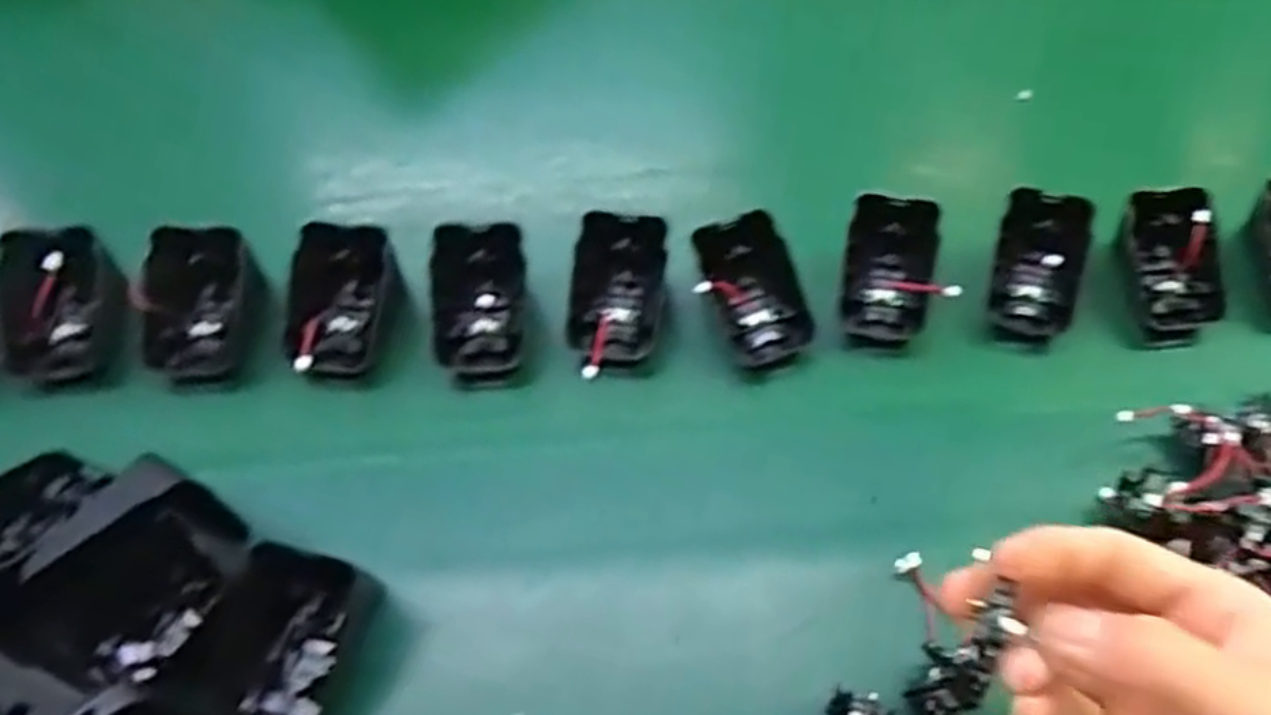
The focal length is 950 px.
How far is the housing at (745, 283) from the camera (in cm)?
44.8
